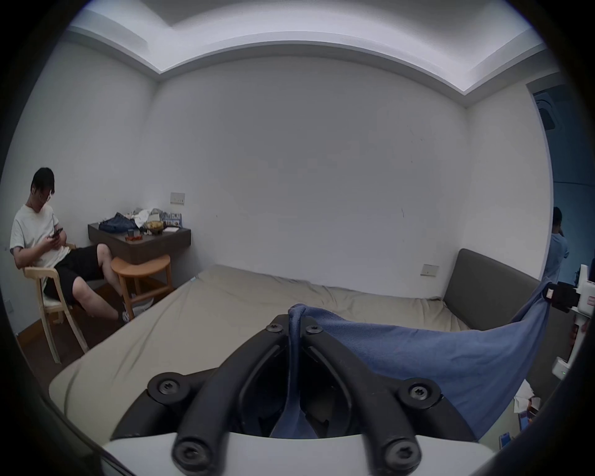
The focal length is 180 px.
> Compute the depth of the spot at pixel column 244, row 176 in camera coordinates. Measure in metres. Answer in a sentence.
The camera is separated from the spot at pixel column 244, row 176 by 1.20 m.
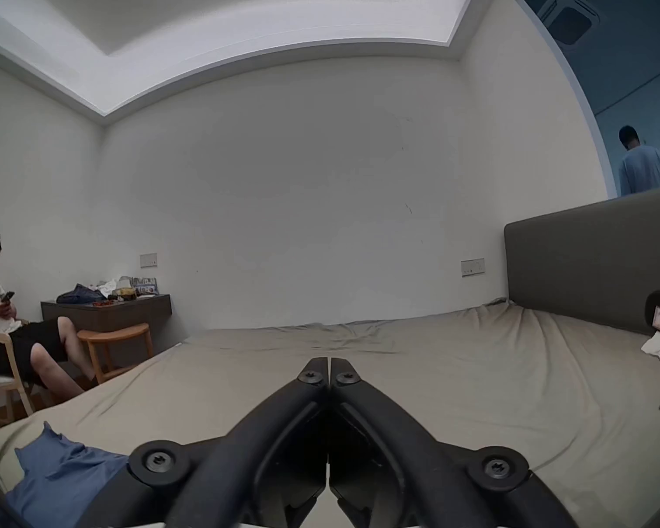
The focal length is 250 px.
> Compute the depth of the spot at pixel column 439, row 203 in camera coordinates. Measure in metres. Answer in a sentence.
The camera is separated from the spot at pixel column 439, row 203 by 1.40 m.
